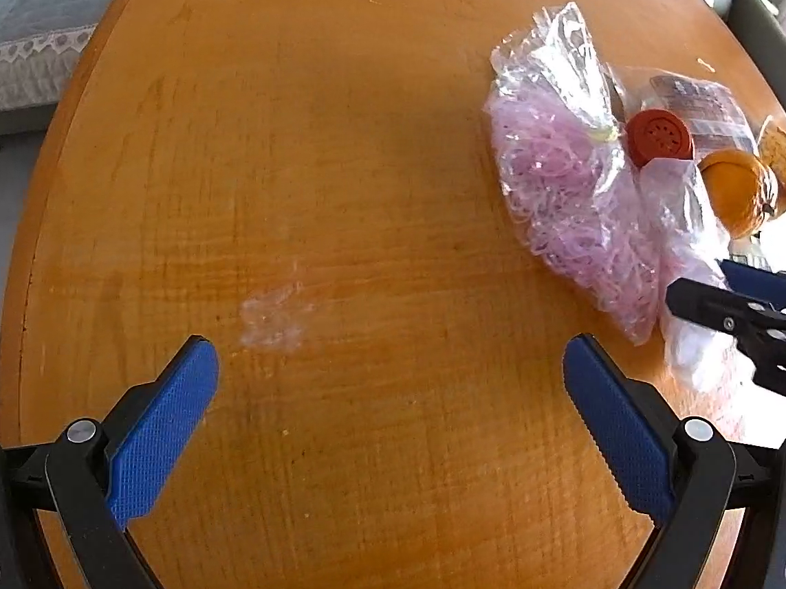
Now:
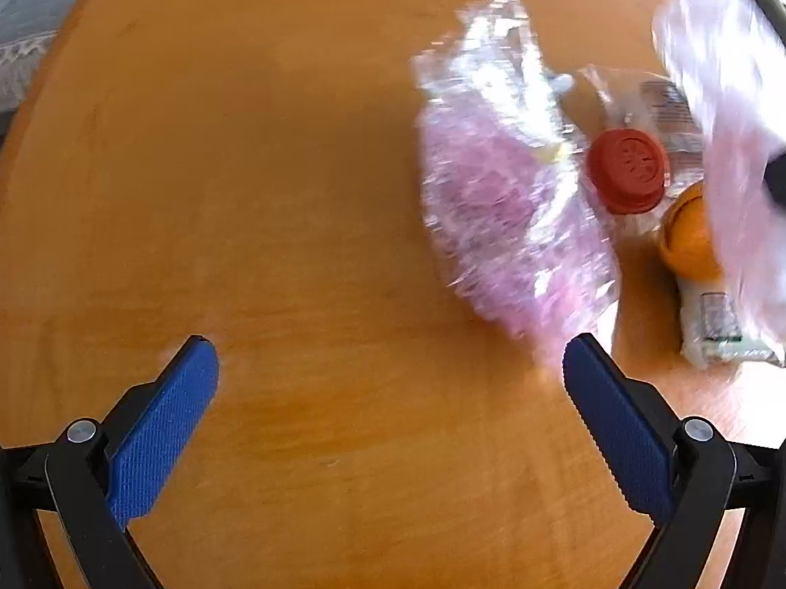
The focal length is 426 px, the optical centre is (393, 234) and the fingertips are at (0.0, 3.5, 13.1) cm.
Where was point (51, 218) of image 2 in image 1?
[111, 183]
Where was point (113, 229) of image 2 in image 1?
[182, 192]
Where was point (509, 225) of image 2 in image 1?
[572, 194]
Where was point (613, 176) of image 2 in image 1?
[643, 151]
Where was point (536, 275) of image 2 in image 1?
[598, 233]
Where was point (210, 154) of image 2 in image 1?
[277, 127]
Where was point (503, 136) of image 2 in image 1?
[561, 119]
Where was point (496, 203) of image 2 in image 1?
[560, 175]
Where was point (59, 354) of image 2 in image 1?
[126, 309]
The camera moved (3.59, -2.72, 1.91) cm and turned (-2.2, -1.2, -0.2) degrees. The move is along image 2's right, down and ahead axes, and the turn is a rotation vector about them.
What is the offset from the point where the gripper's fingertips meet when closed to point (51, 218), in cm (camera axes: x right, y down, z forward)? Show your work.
Same point in image 1: (111, 183)
Lens distortion: too large to triangulate
Depth ≈ 16.9 cm
Right of the camera ≈ -17.9 cm
Down from the camera ≈ -0.9 cm
Offset = (right, down, depth) - fingertips = (-17.9, -0.9, 16.9) - (0.0, 3.5, 13.1) = (-17.9, -4.4, 3.8) cm
Between the fingers? no
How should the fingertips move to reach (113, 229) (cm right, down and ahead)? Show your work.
Same point in image 1: (182, 192)
Lens distortion: too large to triangulate
Depth ≈ 17.4 cm
Right of the camera ≈ -13.6 cm
Down from the camera ≈ -0.2 cm
Offset = (right, down, depth) - fingertips = (-13.6, -0.2, 17.4) - (0.0, 3.5, 13.1) = (-13.6, -3.7, 4.3) cm
Between the fingers? no
